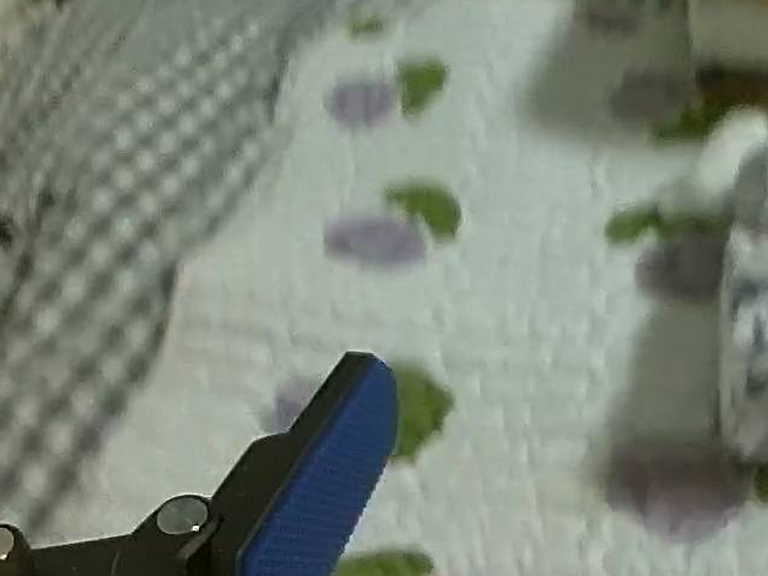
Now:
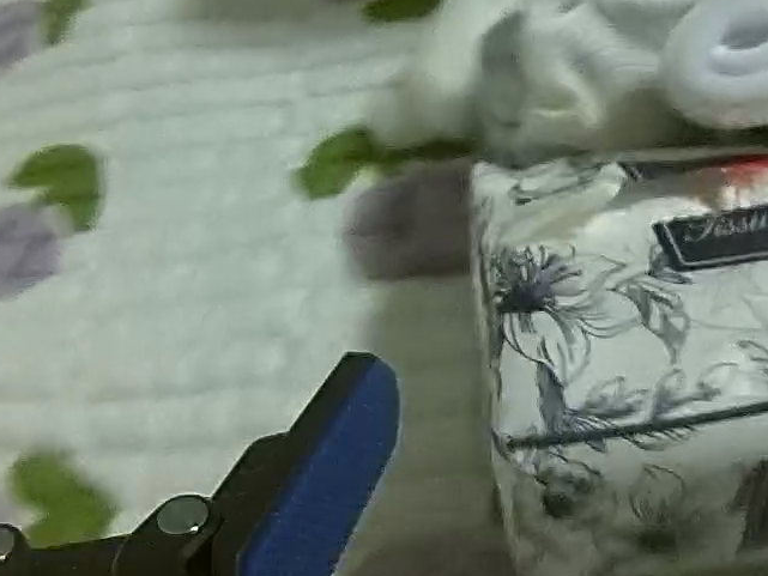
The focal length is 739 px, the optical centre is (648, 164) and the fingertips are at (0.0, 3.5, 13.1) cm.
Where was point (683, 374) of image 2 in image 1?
out of view
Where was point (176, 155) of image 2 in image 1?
[516, 204]
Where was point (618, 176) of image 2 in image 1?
out of view
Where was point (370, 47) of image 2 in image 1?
[655, 157]
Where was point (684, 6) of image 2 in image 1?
out of view
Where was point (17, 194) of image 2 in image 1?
[387, 208]
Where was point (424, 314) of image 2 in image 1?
[685, 315]
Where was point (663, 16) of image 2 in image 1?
out of view
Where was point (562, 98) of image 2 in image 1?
out of view
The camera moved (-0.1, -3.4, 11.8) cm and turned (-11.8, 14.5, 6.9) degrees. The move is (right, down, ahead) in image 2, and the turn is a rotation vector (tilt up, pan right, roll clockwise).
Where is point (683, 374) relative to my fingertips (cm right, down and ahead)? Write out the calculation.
Match in image 1: out of view, so can't triangulate
Depth by eye: about 10.6 cm
Right of the camera = (x - centre x) * depth / focal length = (683 - 648) * 10.6 / 739 = 0.5 cm
Down from the camera = (y - centre y) * depth / focal length = (374 - 164) * 10.6 / 739 = 3.0 cm
From the fingertips = (right, down, depth) - fingertips = (0.5, 3.0, 10.6) - (0.0, 3.5, 13.1) = (0.5, -0.5, -2.5) cm
If I closed now, would that point be between the fingertips? maybe
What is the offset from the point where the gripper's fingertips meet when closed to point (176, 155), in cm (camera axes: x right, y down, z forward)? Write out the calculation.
Match in image 1: (516, 204)
Lens distortion: too large to triangulate
Depth by eye: about 19.2 cm
Right of the camera: about -14.4 cm
Down from the camera: about -0.3 cm
From the fingertips = (right, down, depth) - fingertips = (-14.4, -0.3, 19.2) - (0.0, 3.5, 13.1) = (-14.4, -3.8, 6.1) cm
If I closed now, would that point be between the fingertips? no
